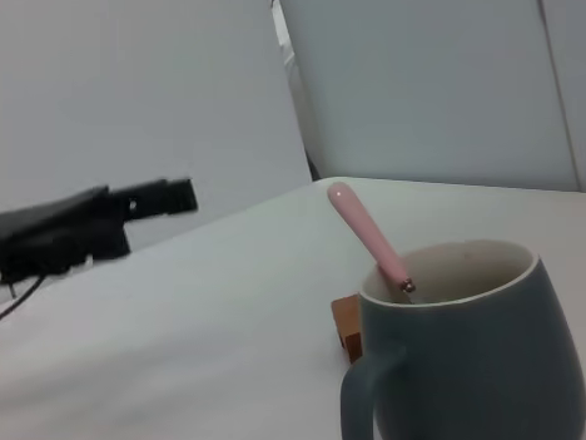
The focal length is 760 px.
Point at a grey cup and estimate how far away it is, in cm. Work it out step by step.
Position in the image: (478, 361)
Edges: (364, 350), (575, 350)
Size in the image = 575 - 364 = 211 px
Physical size ≈ 8.5 cm
Depth = focal length · physical size / size in the image = 760 · 8.5 / 211 = 30.6 cm
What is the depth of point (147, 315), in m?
0.68
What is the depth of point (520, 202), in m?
0.71
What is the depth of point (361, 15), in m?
0.89
